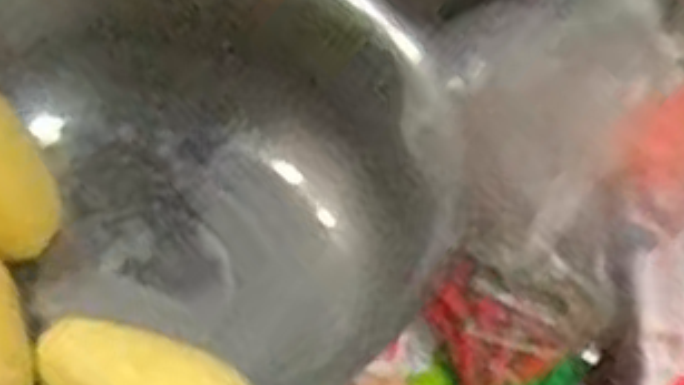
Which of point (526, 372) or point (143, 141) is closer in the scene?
point (526, 372)

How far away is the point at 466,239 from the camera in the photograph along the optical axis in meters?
0.693

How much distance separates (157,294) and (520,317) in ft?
0.706

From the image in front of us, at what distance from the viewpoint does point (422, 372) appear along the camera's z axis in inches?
31.26

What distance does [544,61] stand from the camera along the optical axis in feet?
2.538

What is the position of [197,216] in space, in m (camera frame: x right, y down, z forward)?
(-0.091, 0.015, 0.871)

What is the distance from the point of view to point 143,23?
2.815 ft

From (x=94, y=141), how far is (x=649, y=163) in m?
0.349

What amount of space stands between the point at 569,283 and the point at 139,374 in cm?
24.0

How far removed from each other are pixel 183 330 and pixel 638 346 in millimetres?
259

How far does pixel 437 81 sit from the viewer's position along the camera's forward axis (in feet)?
2.418

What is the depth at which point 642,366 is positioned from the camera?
0.800 metres

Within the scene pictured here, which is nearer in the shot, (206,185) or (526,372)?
(526,372)

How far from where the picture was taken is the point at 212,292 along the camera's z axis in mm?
836

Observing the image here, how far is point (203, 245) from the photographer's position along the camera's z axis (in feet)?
2.815

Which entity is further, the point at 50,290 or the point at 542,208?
the point at 50,290

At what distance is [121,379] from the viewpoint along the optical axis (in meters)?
0.763

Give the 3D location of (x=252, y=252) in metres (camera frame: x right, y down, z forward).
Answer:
(-0.054, 0.037, 0.850)

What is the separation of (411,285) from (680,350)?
0.634 feet

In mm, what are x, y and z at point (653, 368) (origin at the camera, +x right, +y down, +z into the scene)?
(172, 98, 793)
